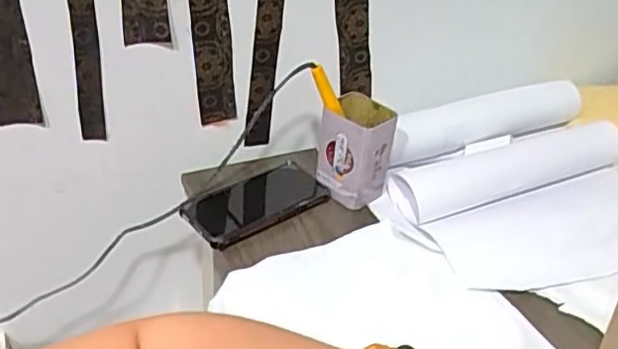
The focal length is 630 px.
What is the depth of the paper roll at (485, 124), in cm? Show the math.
Edge pixels: (393, 141), (580, 96)
Actual size ≈ 26.3 cm
Size in the image = √((580 − 393)² + (141 − 96)²) = 192 px
Depth = focal length × actual size ÷ size in the image = 630 × 26.3 ÷ 192 = 86.3 cm
